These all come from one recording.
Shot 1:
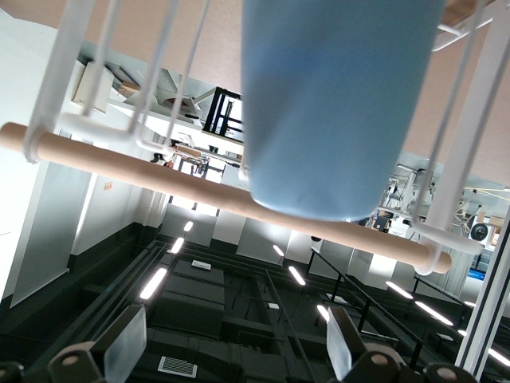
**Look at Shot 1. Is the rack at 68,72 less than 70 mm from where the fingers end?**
No.

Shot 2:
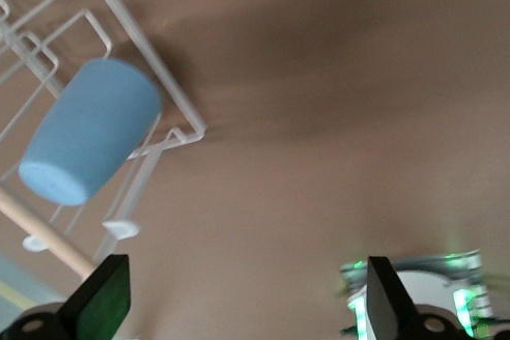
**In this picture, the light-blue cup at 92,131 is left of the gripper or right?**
Left.

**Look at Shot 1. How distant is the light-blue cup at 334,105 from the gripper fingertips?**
116 mm.

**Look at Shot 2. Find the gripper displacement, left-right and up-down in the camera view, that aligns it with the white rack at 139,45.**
124 mm to the left; 107 mm up.

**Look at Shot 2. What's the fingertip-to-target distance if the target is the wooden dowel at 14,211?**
227 mm.

